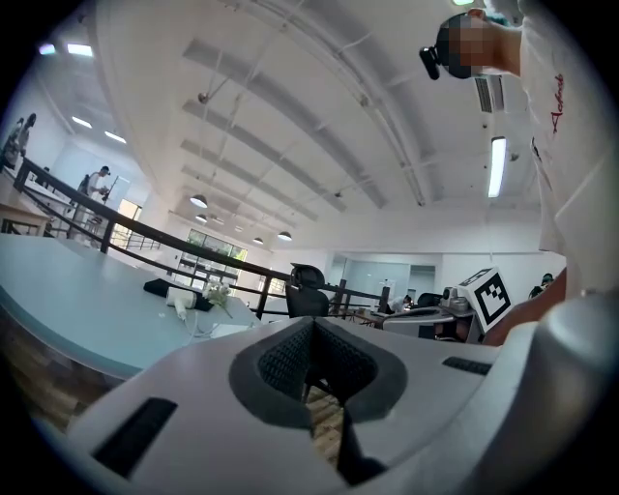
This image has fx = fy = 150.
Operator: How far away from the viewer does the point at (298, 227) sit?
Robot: 21.8 ft
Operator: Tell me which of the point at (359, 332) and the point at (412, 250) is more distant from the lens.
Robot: The point at (412, 250)
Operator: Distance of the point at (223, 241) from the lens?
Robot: 20.2 ft
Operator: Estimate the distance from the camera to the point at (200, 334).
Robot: 1.1 ft
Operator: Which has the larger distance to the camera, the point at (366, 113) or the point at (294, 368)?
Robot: The point at (366, 113)
